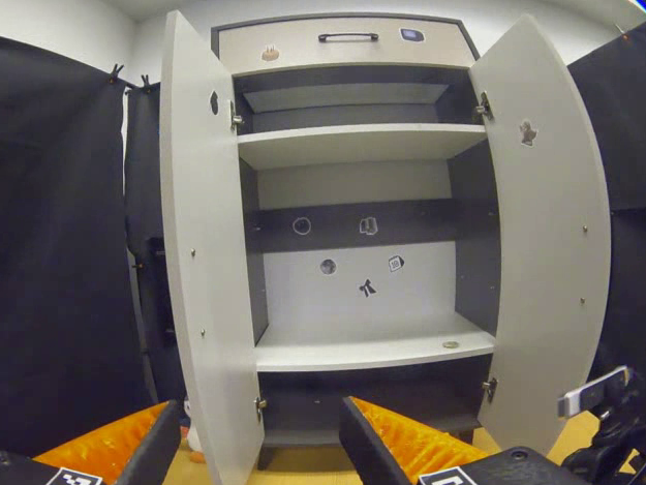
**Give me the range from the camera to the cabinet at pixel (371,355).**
58.6 cm.

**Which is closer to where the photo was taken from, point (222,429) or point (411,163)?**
Point (222,429).

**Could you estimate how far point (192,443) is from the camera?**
62.9 cm.

